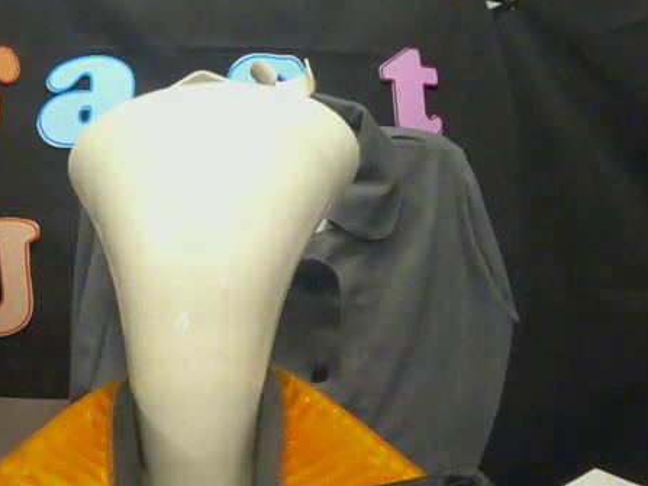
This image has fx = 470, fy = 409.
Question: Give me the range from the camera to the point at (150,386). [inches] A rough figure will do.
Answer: ~5 inches

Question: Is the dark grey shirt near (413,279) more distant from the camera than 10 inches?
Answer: yes

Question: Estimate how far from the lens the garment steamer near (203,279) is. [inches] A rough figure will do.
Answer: ~5 inches

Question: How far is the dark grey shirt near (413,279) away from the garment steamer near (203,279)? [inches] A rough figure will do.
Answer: ~15 inches

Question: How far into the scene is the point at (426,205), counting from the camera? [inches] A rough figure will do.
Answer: ~19 inches

